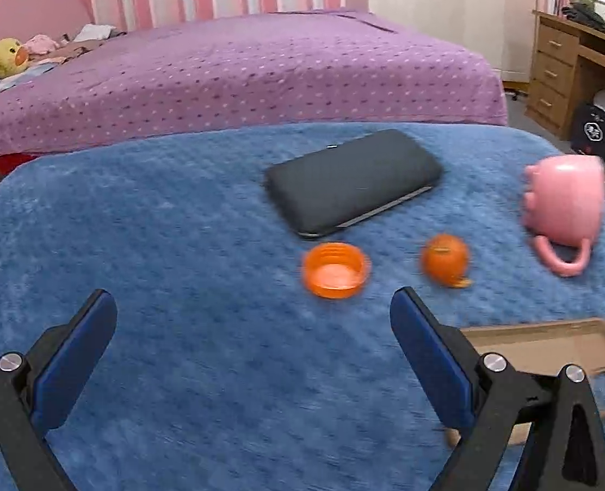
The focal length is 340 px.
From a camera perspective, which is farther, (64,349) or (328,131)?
(328,131)

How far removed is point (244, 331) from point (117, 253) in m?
0.115

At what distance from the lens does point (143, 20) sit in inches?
80.51

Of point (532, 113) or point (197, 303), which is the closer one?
point (197, 303)

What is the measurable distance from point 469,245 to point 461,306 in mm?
59

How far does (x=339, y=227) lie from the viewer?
245 mm

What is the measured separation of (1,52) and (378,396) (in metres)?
1.937

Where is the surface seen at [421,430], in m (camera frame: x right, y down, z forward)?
(0.062, 0.094, 0.144)

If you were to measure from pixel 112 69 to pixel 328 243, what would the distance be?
3.350ft

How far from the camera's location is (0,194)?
262 mm

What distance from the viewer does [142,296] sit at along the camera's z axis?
0.199 m

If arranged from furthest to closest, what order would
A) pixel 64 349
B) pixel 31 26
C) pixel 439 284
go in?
pixel 31 26, pixel 439 284, pixel 64 349

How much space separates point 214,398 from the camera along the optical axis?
0.157 metres

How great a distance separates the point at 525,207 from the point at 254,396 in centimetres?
24.6

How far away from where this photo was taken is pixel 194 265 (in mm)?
221

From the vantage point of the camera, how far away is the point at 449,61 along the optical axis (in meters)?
0.803

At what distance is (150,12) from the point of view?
79.31 inches

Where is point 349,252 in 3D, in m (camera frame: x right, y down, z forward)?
(0.031, 0.005, 0.222)

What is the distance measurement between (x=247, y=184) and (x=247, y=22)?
1.684 m

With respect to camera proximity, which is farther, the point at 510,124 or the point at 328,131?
the point at 510,124

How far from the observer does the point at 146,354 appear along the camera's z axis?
0.171 meters

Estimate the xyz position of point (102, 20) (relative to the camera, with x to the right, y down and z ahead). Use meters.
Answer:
(-1.618, -1.842, 1.956)

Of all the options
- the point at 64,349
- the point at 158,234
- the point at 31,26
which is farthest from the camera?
the point at 31,26
